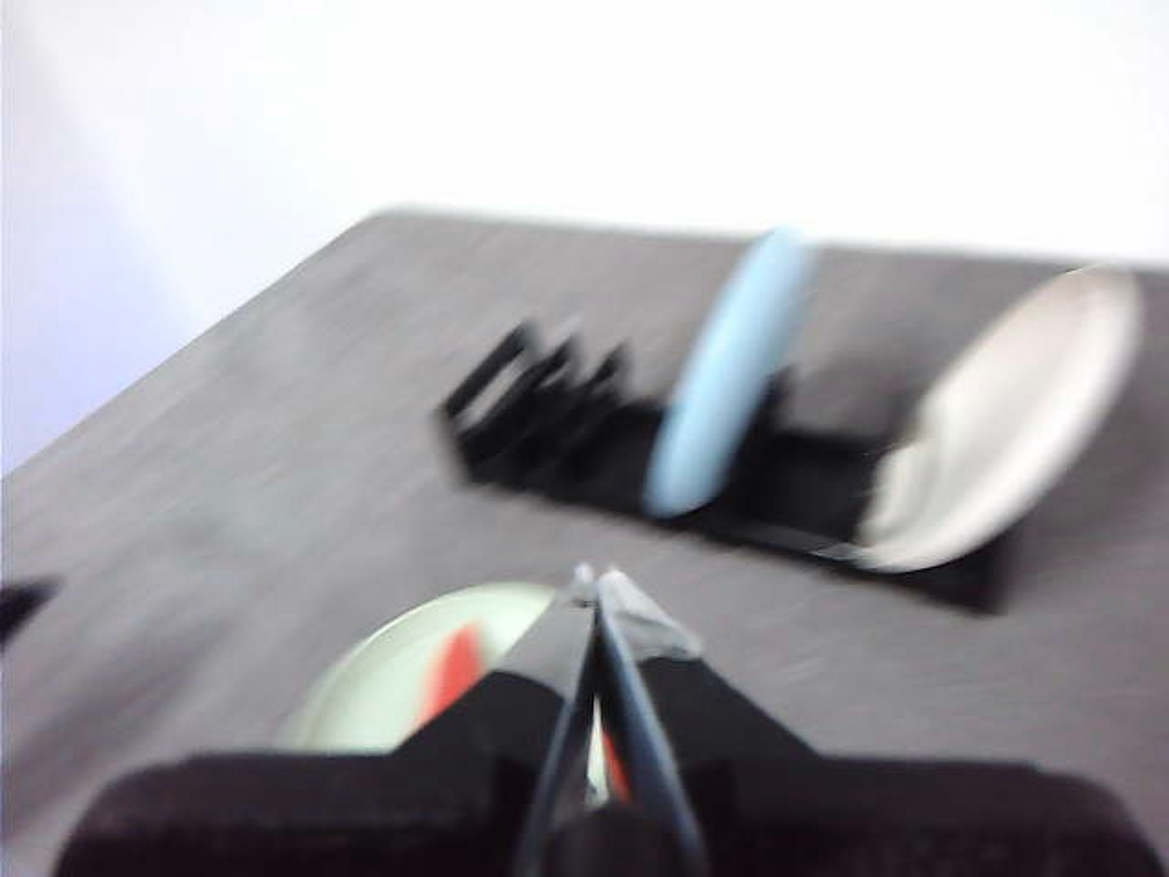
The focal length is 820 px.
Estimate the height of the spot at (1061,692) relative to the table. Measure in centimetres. 0.0 centimetres.
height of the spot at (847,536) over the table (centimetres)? 2.8 centimetres.
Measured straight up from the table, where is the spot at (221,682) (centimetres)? 0.0 centimetres.
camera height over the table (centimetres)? 43.8 centimetres.
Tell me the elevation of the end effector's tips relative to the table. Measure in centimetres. 33.2 centimetres.
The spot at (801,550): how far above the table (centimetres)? 1.7 centimetres.
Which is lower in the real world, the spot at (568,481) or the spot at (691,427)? The spot at (568,481).
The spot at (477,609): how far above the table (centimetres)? 1.8 centimetres.
